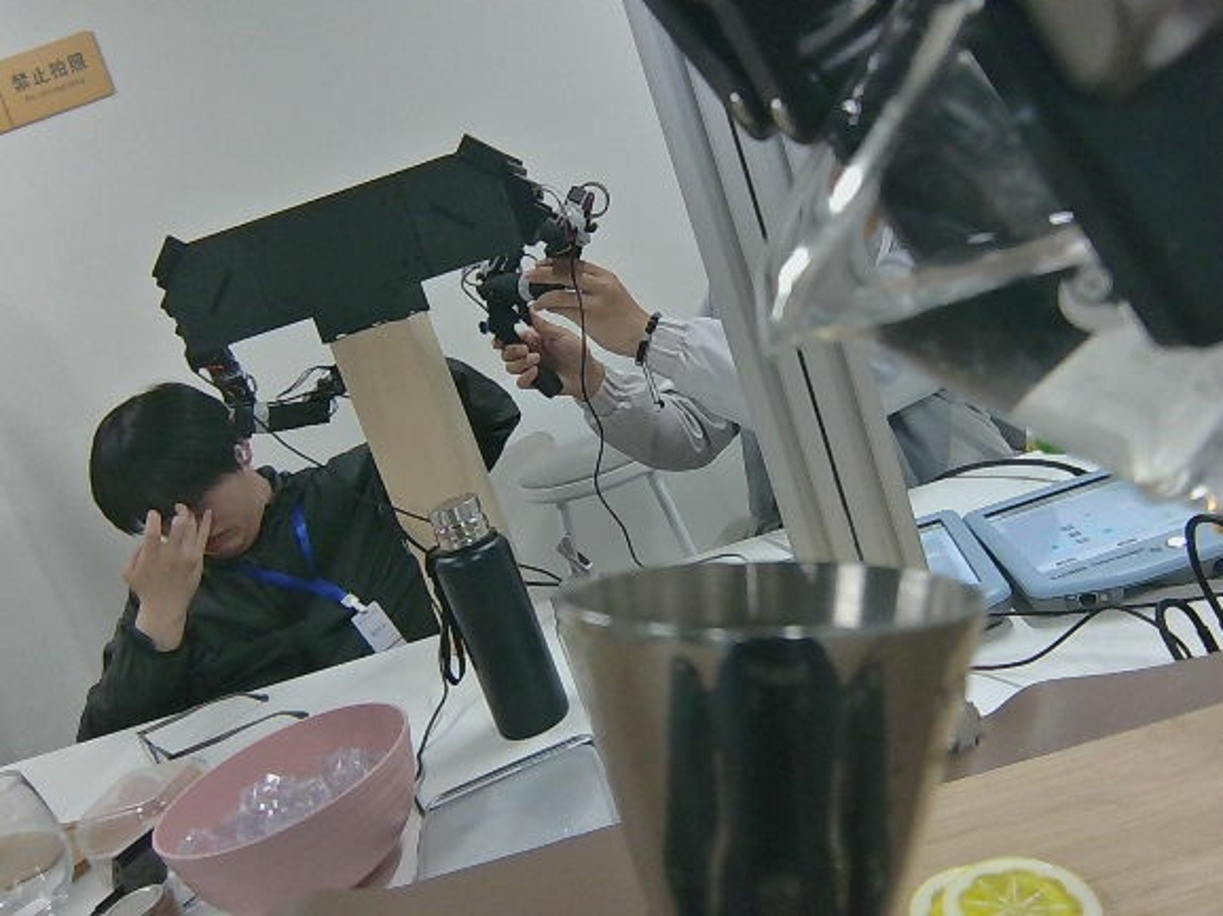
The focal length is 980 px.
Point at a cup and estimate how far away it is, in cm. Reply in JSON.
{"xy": [773, 703], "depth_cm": 13.5}
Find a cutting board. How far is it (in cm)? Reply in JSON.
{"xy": [1215, 809], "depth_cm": 39.2}
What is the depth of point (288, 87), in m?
2.281
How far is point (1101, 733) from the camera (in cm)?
47.9
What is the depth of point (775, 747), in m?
0.136
